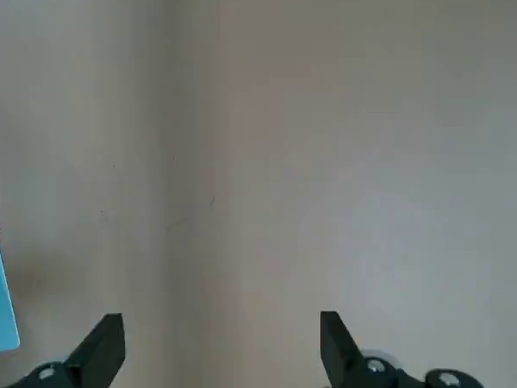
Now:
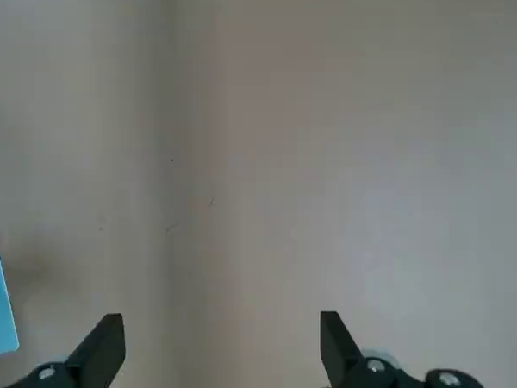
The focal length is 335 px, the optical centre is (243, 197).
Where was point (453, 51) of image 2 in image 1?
[453, 52]
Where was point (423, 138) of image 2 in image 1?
[423, 139]
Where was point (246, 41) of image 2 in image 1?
[247, 42]
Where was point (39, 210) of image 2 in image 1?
[40, 210]
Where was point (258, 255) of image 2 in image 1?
[259, 255]
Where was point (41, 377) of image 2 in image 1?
on the gripper
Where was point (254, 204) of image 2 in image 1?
[255, 204]
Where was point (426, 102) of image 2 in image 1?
[427, 103]
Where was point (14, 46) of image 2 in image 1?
[15, 46]
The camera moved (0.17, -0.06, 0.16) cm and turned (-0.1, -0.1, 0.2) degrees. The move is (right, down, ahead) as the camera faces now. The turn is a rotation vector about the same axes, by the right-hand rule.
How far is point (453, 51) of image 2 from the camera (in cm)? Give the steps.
Same point in image 1: (453, 52)
Lens distortion: small
Corrected for the turn = (453, 52) rotated by (0.1, 0.1, -0.2) degrees = (453, 50)
Parallax in y = 50 - 51 = -1 px, too small to triangulate
Estimated depth ≈ 56.7 cm
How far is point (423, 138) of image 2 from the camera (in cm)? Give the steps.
Same point in image 1: (423, 139)
Lens distortion: small
Corrected for the turn = (423, 139) rotated by (0.1, 0.1, -0.2) degrees = (424, 138)
Parallax in x = 424 - 423 = 1 px, too small to triangulate
Estimated depth ≈ 58.0 cm
